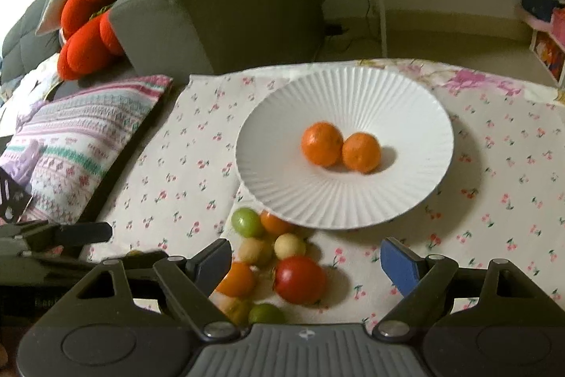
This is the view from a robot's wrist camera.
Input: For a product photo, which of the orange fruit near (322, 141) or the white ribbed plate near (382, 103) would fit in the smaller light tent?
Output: The orange fruit.
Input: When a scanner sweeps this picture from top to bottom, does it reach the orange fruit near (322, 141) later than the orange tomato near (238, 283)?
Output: No.
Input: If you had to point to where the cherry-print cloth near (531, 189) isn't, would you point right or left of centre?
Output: Left.
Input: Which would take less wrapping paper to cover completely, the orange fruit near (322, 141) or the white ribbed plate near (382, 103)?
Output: The orange fruit.
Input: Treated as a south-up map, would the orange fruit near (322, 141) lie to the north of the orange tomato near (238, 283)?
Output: No.
